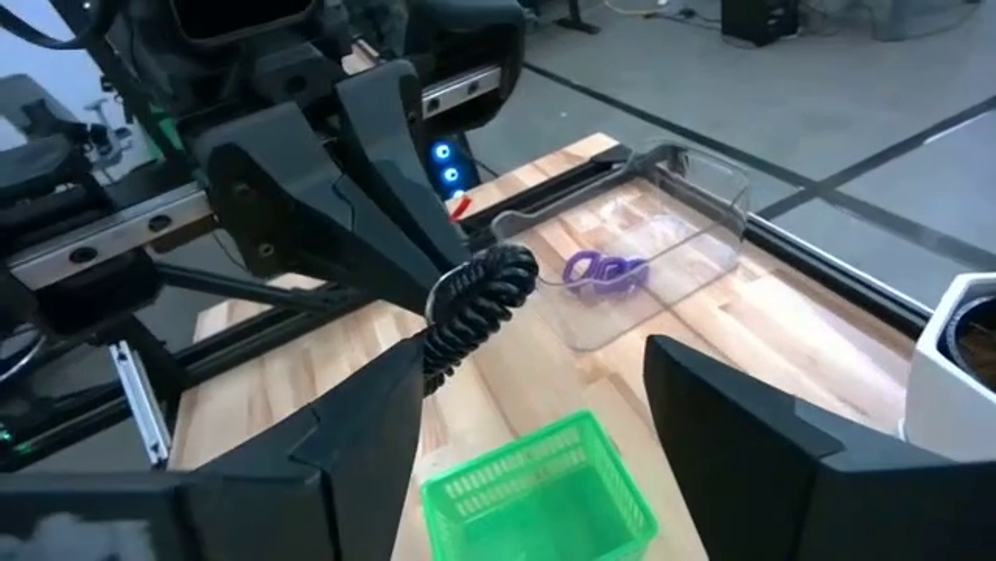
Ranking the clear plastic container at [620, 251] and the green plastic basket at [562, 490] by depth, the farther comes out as the clear plastic container.
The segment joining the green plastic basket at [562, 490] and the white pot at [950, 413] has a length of 26.6 cm.
